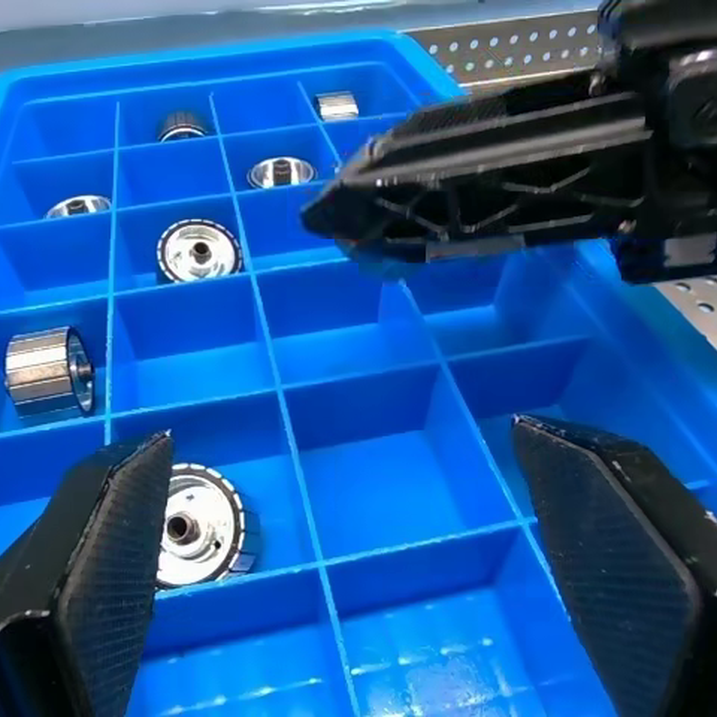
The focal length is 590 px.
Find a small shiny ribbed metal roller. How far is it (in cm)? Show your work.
Pixel: (50, 372)
Opposite edges: (48, 331), (50, 411)
Apparent size = √((50 − 48)² + (411 − 331)²) = 80 px
True size ≈ 2.7 cm
Distance = focal length × true size ÷ apparent size = 590 × 2.7 ÷ 80 = 19.9 cm
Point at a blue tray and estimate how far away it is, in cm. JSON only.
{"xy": [351, 396], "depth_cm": 18.9}
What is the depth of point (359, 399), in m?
0.192
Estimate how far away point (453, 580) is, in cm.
16.5
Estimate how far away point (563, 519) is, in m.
0.087
